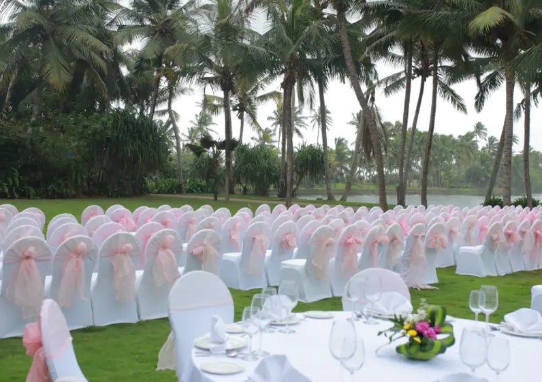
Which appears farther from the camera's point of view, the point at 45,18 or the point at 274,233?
the point at 45,18

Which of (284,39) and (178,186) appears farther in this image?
(178,186)

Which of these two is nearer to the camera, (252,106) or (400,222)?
(400,222)

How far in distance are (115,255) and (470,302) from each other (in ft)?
12.8

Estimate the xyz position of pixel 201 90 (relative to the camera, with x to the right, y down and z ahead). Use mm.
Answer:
(-3428, -4972, 27661)

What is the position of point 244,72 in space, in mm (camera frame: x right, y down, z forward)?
(-1047, -4742, 22224)

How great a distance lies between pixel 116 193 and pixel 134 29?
28.8 ft

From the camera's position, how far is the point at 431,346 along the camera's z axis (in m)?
2.59

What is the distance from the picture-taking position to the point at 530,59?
1590cm

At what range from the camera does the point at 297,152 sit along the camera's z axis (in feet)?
101

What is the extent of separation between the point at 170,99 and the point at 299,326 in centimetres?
2964

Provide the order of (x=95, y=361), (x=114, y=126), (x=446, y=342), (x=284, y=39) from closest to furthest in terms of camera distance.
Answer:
(x=446, y=342) → (x=95, y=361) → (x=284, y=39) → (x=114, y=126)

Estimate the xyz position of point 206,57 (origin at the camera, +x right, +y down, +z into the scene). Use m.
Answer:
(-2.65, -5.49, 22.89)

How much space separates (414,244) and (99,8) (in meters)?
22.6

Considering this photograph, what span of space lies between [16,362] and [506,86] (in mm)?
17177

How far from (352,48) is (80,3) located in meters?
12.3

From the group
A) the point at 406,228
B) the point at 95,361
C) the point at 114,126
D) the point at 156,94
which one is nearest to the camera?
the point at 95,361

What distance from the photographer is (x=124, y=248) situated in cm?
572

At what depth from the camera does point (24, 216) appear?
758 cm

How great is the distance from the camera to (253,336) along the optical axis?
2.99 meters

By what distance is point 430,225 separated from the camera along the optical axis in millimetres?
9403

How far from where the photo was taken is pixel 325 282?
744cm

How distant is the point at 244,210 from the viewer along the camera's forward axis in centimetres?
952
